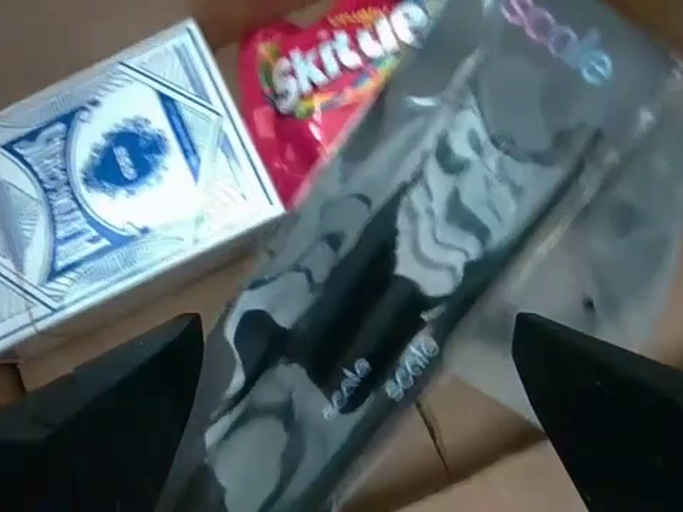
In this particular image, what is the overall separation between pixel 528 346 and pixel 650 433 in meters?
0.033

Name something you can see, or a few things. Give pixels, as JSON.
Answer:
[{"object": "blue-and-white card pack", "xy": [91, 185]}, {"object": "clear packet", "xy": [436, 243]}]

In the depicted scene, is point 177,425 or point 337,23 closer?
point 177,425

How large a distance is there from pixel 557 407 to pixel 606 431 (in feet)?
0.043

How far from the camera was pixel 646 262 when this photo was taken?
13.5 cm

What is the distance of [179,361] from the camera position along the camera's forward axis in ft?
0.293

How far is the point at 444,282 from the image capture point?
126mm

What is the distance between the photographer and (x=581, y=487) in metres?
0.087

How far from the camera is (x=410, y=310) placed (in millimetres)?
127

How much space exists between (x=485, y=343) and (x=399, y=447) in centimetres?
3.9

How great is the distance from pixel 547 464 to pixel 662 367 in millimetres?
67

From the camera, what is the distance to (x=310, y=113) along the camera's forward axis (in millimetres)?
140

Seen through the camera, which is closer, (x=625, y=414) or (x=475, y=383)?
(x=625, y=414)

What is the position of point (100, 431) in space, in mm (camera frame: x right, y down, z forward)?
(-34, 25, 63)

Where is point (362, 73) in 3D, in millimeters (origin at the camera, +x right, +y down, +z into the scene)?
(6, -56, 141)

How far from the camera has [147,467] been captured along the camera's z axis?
0.077 metres

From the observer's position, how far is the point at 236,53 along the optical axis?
15.6 cm

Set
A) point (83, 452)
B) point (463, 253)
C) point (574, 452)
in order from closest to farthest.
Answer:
point (83, 452), point (574, 452), point (463, 253)
